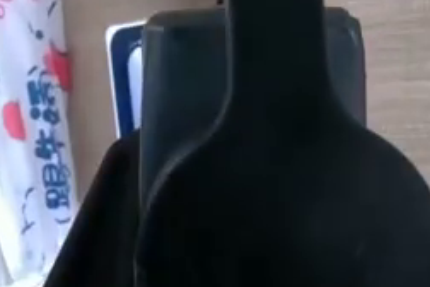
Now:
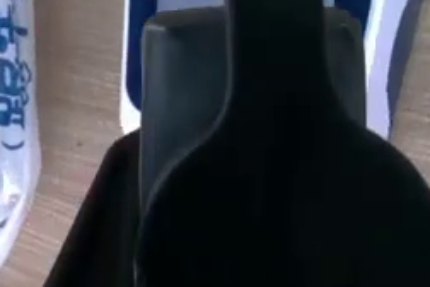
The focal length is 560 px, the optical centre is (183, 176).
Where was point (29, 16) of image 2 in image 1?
[65, 133]
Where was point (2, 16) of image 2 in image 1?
[46, 136]
